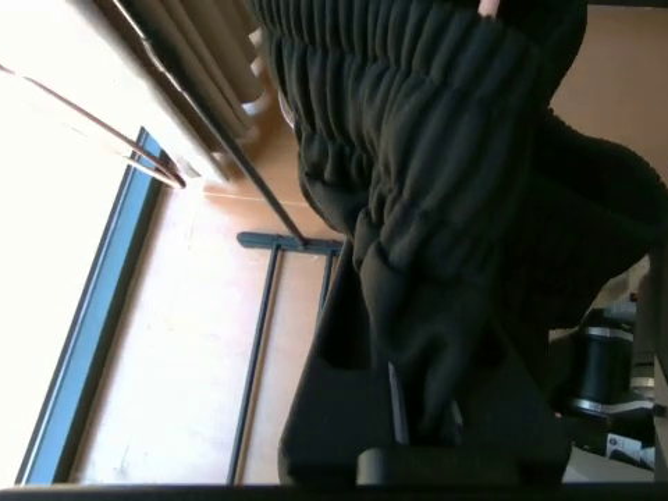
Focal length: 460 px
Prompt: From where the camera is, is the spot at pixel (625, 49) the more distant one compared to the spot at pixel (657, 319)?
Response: yes

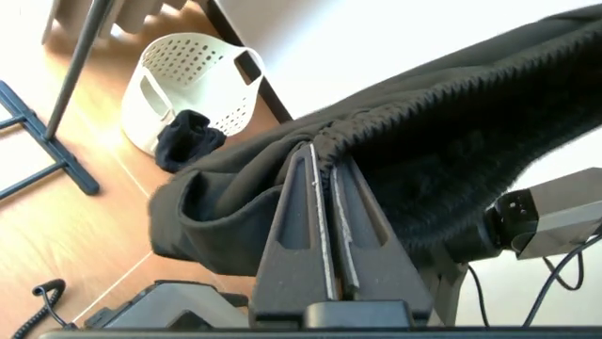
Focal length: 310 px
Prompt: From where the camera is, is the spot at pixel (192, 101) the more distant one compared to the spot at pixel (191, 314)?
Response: yes

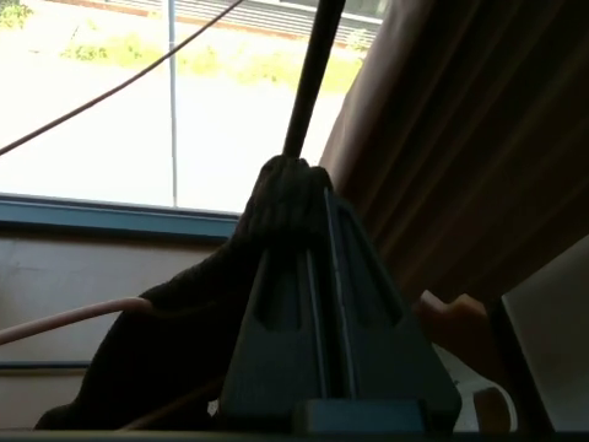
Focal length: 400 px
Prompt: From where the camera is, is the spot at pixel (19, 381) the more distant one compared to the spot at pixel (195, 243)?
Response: no

